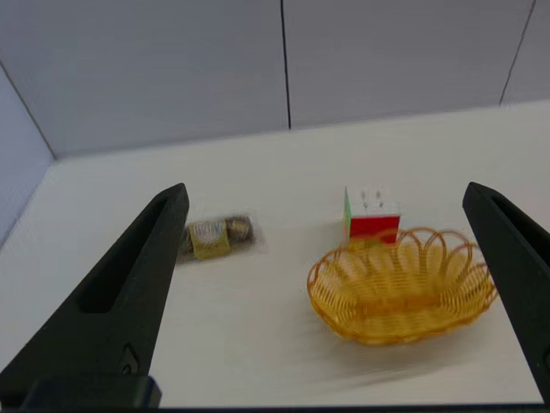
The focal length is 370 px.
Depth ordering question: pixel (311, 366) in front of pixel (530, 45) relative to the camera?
yes
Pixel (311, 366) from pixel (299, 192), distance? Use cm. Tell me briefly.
My estimate is 25.7 cm.
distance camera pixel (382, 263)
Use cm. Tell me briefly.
It's about 38.1 cm away.
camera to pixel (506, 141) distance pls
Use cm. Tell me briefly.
58.2 cm, roughly.
